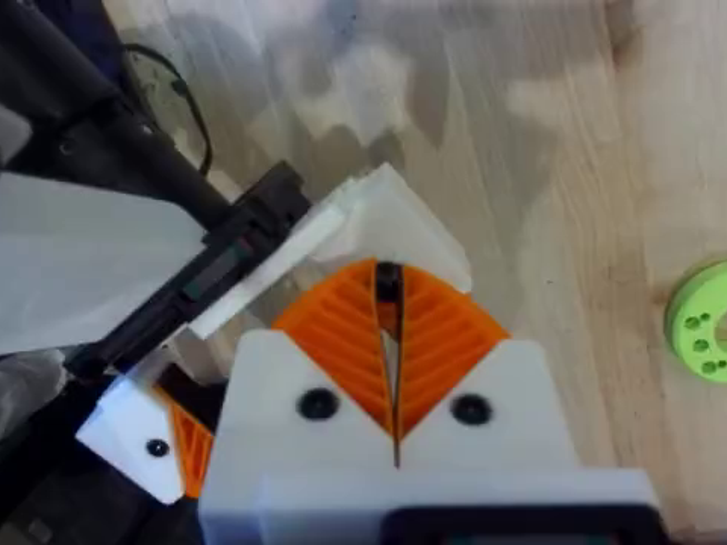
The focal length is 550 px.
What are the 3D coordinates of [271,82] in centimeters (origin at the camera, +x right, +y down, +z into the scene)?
(-5.8, -12.1, 35.2)

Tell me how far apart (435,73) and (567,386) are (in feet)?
0.815

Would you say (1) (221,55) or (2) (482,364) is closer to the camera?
(2) (482,364)

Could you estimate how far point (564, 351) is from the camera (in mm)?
403

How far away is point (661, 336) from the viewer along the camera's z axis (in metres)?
0.389

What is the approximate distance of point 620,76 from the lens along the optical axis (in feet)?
1.071

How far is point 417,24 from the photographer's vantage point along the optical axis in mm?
329

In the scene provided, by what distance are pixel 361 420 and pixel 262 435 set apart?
23mm

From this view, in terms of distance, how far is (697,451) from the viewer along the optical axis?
424 mm

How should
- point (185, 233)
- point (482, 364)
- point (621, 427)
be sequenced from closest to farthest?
1. point (482, 364)
2. point (185, 233)
3. point (621, 427)

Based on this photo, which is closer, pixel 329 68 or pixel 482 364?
pixel 482 364

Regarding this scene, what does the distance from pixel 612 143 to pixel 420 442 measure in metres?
0.284

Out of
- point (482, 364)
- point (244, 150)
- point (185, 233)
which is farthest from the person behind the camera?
point (244, 150)

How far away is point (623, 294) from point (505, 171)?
0.404ft

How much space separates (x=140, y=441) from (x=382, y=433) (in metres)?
0.153

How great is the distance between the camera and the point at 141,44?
353 millimetres

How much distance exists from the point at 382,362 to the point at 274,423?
0.041 meters

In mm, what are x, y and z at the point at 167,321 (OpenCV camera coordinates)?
(-70, 18, 203)

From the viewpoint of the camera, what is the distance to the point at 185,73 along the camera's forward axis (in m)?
0.356

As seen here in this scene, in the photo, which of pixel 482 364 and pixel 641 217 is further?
pixel 641 217

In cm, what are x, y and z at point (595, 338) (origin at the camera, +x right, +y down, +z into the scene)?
(16.9, 4.8, 39.6)

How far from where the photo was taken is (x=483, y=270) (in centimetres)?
38.5

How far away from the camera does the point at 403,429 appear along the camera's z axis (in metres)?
0.140
